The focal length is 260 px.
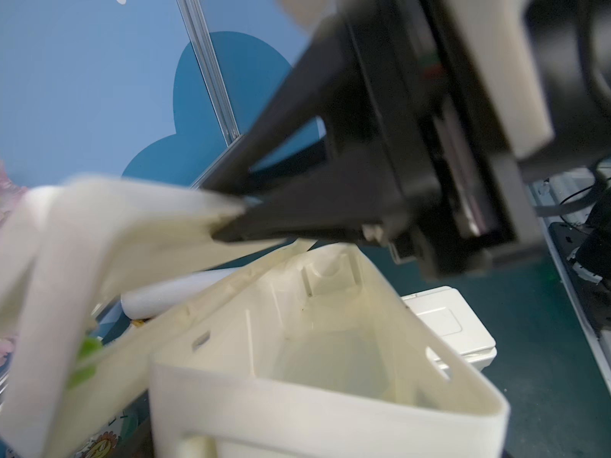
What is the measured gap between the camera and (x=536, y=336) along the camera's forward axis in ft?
1.090

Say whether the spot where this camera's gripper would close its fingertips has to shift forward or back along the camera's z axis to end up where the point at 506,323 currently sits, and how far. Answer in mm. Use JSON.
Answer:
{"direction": "forward", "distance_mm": 258}

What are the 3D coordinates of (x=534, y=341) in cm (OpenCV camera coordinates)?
(30.1, 13.8, 32.8)

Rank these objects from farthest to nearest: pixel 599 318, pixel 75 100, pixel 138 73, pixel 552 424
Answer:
pixel 138 73, pixel 75 100, pixel 599 318, pixel 552 424

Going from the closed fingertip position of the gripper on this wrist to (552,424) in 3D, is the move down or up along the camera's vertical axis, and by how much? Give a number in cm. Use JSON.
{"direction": "down", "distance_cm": 14.2}

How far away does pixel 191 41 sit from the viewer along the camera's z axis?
0.605 metres

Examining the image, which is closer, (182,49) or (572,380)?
(572,380)

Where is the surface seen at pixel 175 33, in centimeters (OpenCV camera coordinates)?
(-27.2, -38.2, 56.7)

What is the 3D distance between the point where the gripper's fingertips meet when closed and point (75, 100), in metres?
0.522

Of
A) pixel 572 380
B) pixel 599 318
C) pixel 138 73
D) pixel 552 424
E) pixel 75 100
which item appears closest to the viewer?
pixel 552 424

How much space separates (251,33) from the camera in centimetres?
59.2

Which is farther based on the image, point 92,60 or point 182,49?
point 182,49

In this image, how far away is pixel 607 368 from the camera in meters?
0.296

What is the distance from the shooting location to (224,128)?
0.715m

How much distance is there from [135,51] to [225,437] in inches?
24.59

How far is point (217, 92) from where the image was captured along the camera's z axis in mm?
667

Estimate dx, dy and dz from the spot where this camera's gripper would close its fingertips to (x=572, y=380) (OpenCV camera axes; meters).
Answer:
(0.316, 0.110, 0.201)

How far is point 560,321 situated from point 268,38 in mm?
705

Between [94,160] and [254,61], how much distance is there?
1.296ft

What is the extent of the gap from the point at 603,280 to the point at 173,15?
87.2 cm

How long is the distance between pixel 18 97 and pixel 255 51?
0.427m

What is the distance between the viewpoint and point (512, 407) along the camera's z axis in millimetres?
279

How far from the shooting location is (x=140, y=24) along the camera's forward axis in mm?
495

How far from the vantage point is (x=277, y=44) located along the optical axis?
1.932 ft

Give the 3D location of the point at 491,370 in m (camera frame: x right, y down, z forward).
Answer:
(0.233, 0.166, 0.310)

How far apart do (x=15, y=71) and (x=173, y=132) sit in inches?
9.72

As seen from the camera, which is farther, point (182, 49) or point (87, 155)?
point (182, 49)
